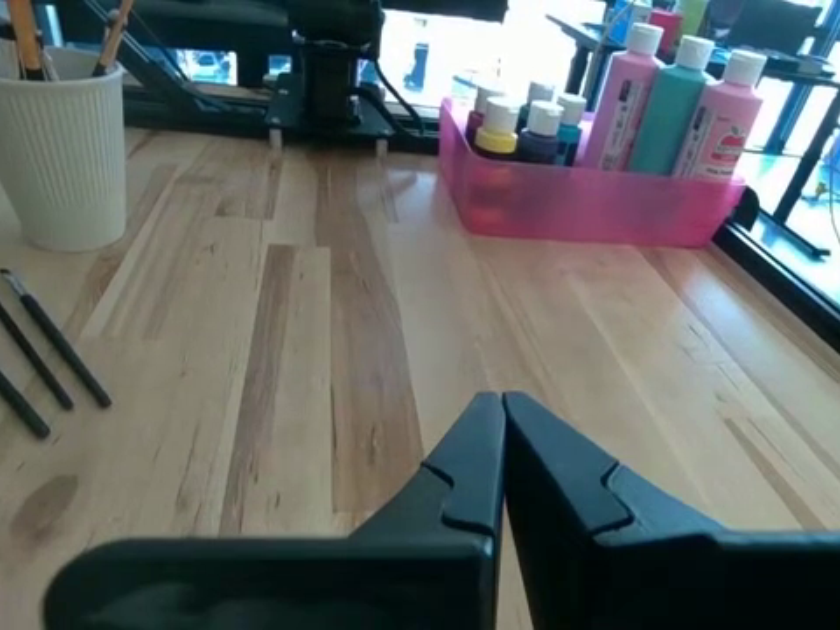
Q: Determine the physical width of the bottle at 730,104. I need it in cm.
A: 4.5 centimetres.
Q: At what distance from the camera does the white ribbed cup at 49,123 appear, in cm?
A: 31.8 centimetres.
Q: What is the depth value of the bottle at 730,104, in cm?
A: 45.2 centimetres.
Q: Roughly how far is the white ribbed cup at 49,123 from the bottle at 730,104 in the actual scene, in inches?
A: 18.6 inches.
